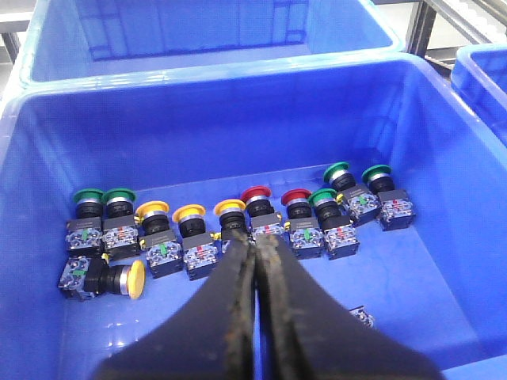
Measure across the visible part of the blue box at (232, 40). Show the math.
Physical size: about 42.4 cm
Opposite edges: (25, 43), (399, 39)
Apparent size = sqrt((399 - 25)^2 + (43 - 39)^2) = 374 px
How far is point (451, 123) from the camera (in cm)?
37.9
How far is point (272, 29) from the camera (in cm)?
71.8
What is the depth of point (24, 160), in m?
0.351
